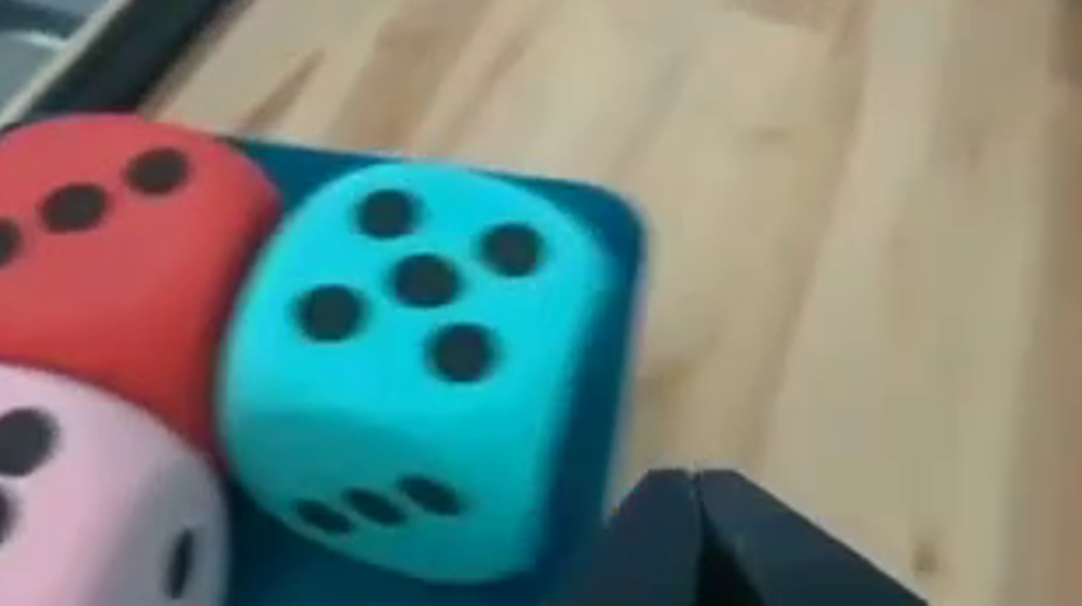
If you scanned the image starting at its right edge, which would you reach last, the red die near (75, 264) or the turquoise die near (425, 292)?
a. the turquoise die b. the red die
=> b. the red die
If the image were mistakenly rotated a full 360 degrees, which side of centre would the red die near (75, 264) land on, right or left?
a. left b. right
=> a. left
